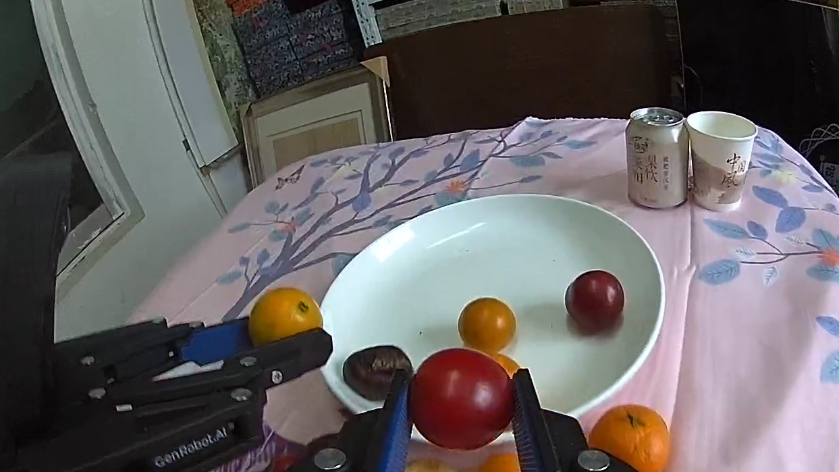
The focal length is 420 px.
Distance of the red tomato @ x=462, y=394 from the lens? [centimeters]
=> 11 centimeters.
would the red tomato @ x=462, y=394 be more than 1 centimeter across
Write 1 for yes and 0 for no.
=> 1
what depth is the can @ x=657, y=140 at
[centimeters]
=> 34 centimeters.
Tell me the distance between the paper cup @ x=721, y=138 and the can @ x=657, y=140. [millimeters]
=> 62 millimeters.
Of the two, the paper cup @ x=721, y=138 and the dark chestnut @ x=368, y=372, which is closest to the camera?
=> The dark chestnut.
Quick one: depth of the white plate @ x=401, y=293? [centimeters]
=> 36 centimeters.
